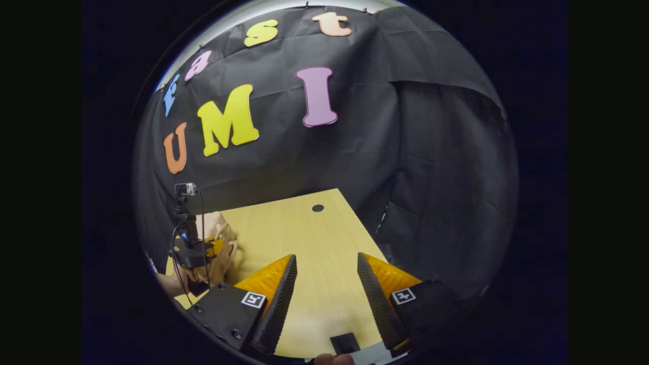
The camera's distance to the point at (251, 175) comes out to 77 centimetres.
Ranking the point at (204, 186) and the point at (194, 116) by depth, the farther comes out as the point at (204, 186).
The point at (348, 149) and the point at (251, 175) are 52 centimetres apart.
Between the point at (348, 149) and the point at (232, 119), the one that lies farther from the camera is the point at (348, 149).
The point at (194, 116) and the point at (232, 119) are 23 centimetres apart.
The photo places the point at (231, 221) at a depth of 75 centimetres.
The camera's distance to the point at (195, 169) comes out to 66 centimetres.
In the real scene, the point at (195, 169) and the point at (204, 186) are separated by 12 centimetres, point to point.
